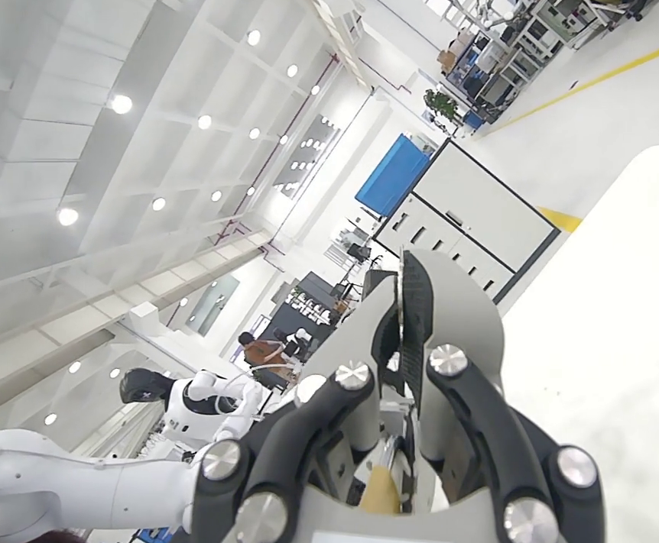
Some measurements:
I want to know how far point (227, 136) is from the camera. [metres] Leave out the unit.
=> 5.55
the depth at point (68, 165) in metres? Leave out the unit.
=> 3.76
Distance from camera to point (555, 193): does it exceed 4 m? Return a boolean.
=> False
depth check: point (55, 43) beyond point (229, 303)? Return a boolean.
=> False
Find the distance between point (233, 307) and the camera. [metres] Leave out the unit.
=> 6.29
